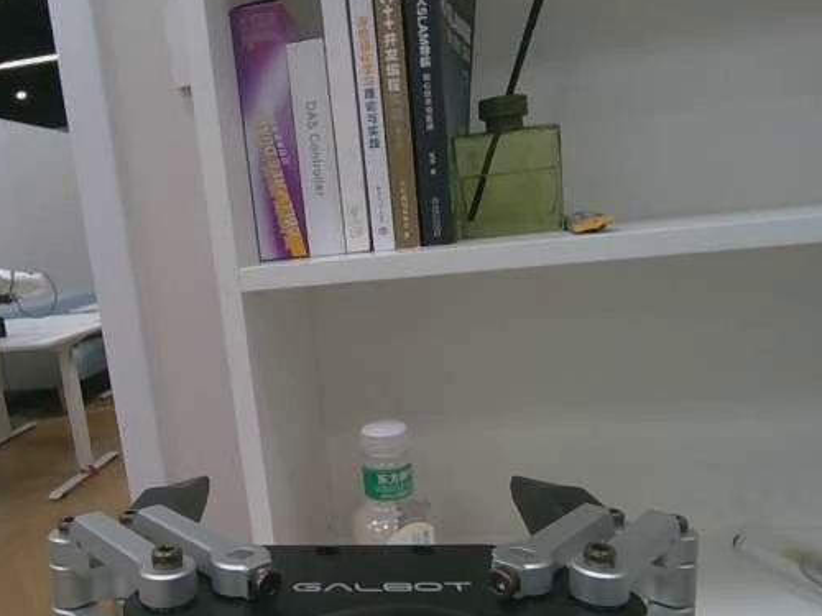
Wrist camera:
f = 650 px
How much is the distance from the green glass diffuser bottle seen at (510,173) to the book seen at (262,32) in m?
0.233 m.
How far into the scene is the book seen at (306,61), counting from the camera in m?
0.503 m.
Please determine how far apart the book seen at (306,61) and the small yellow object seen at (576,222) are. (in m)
0.245 m.
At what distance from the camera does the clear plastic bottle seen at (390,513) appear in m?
0.522 m.
